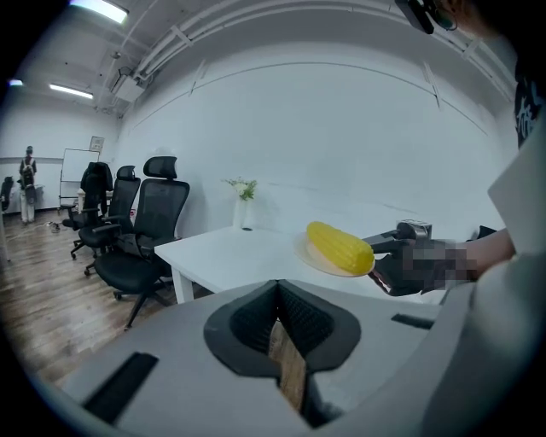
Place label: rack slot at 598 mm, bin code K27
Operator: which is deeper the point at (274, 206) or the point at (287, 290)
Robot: point at (274, 206)
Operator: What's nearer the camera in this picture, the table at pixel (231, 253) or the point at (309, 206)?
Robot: table at pixel (231, 253)
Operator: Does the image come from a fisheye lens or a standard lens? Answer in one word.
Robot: Fisheye
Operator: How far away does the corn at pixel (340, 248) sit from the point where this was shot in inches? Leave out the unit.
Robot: 6.4
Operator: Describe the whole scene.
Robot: This is a wide-angle view of an office-like room with white walls, a wood-look floor and several black mesh chairs on the left. On a white table there is a yellow corn-shaped object on a plate and a white vase with greenery, with dark equipment and a person's arm on the right. Black gripper jaws are in the foreground, and someone is standing in the far background.
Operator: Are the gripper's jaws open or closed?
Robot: The jaws look closed or nearly closed, with their tips meeting.
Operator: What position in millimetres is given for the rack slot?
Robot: 598 mm
